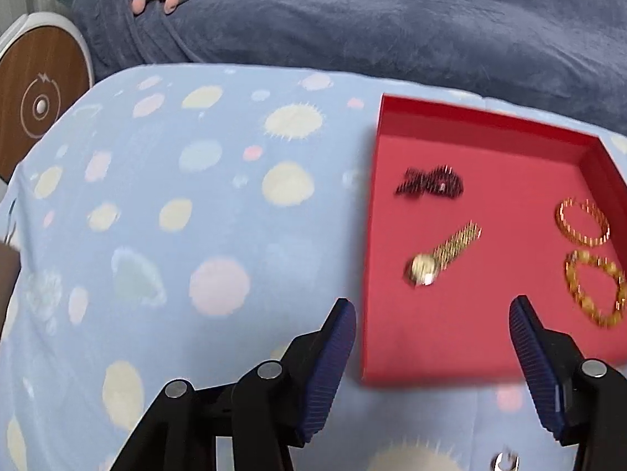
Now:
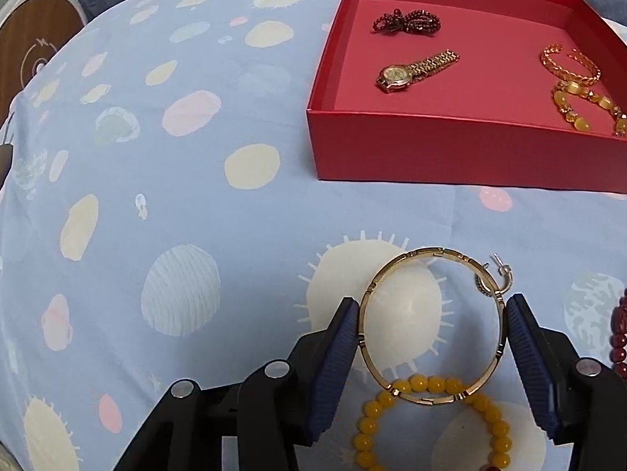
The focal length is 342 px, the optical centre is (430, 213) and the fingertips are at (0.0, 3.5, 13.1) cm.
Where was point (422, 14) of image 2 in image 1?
[445, 171]
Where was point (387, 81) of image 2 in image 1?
[416, 277]
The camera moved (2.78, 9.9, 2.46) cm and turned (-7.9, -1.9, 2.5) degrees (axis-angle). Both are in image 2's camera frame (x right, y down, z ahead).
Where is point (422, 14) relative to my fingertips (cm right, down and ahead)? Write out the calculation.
Match in image 1: (445, 171)
Lens distortion: too large to triangulate
Depth ≈ 26.6 cm
Right of the camera ≈ -0.7 cm
Down from the camera ≈ -17.7 cm
From the fingertips = (right, down, depth) − fingertips = (-0.7, -17.7, 26.6) − (0.0, 3.5, 13.1) = (-0.7, -21.2, 13.5) cm
If I closed now, would that point be between the fingertips? no
